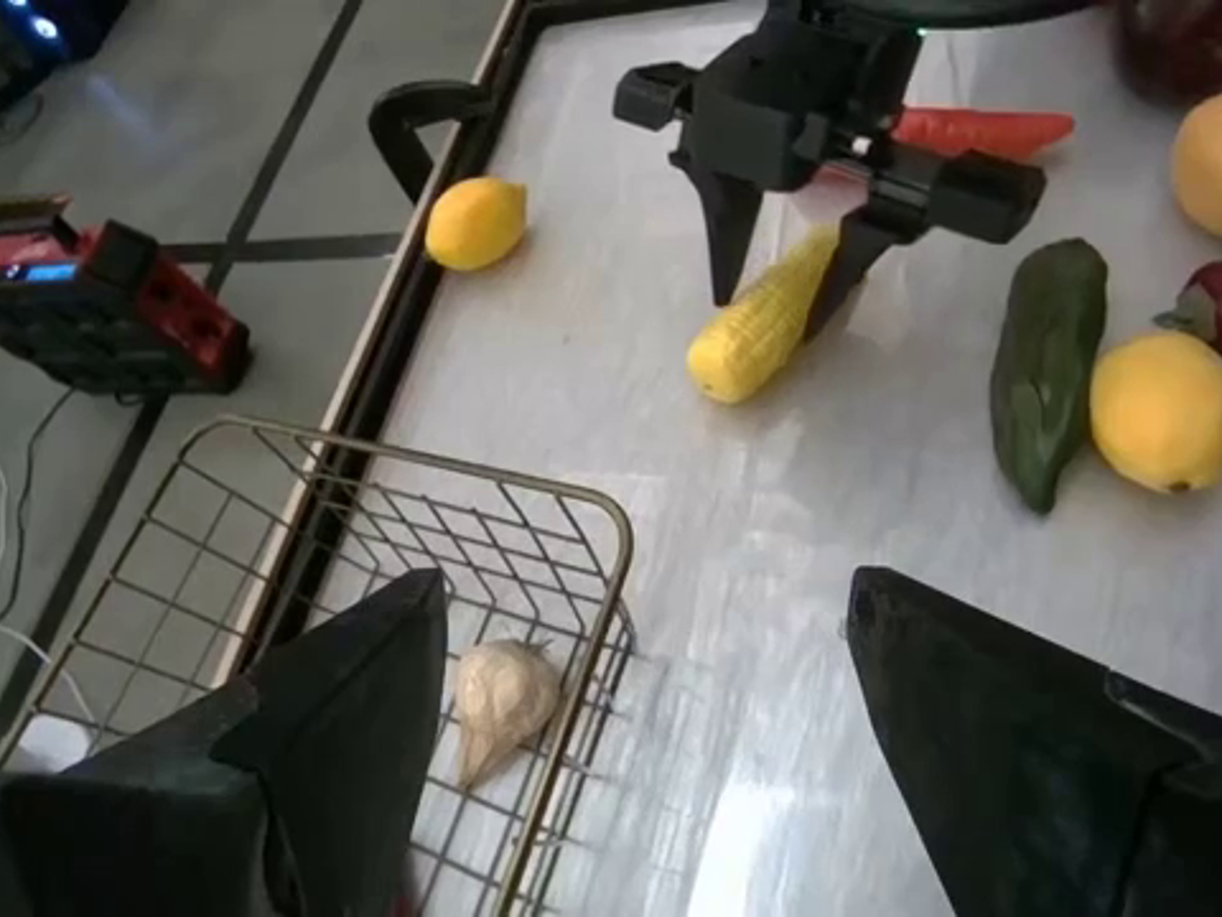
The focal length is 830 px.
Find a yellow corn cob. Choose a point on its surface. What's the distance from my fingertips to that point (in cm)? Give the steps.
Where the fingertips would meet: at (647, 610), depth ≈ 11.0 cm
Yellow corn cob: at (747, 342), depth ≈ 40.0 cm
Forward = object depth − fingertip depth = 40.0 − 11.0 = 29.0 cm
Right of the fingertips ≈ 7.5 cm
Down from the fingertips ≈ -7.9 cm
Straight-line distance = √(forward² + right² + down²) = √(29.0² + 7.5² + (-7.9)²) = 31.0 cm
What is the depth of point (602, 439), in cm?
44.9
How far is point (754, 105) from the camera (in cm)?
29.1
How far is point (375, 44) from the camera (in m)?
2.371
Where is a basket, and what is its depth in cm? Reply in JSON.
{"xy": [311, 510], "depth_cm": 48.7}
